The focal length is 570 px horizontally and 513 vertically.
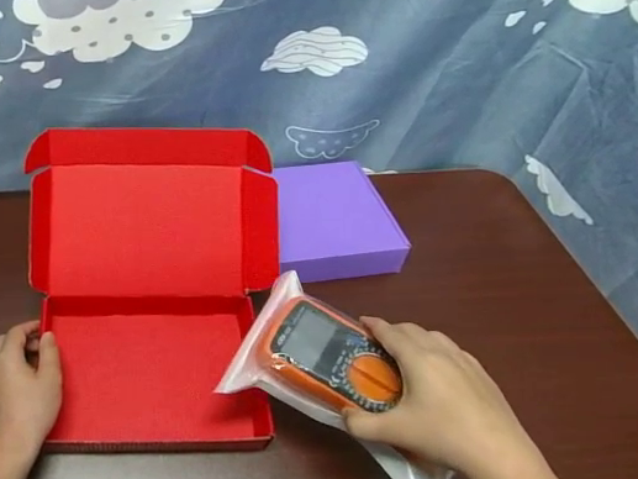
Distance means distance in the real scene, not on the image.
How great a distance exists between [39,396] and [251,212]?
0.999 feet

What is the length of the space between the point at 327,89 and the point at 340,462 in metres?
0.476

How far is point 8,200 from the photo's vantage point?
0.722m

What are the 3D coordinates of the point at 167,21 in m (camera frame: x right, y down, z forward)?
(-0.143, -0.242, 0.535)

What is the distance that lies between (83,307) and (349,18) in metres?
0.493

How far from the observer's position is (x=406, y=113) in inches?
32.79

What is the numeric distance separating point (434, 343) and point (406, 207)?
437 mm

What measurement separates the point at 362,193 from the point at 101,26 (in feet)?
1.366

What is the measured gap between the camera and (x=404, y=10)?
0.683 m

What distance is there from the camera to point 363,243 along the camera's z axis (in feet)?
2.411

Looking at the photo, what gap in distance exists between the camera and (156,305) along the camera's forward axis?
2.141 feet

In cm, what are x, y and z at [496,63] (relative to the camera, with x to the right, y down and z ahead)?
(21.9, -25.3, 81.1)

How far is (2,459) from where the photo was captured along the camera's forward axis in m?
0.449

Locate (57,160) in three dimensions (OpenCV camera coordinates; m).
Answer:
(-0.285, -0.095, 0.589)

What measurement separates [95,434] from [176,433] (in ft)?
0.266

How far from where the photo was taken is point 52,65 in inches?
20.50

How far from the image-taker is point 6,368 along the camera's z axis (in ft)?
1.632

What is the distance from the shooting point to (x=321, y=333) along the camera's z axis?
54.9 centimetres
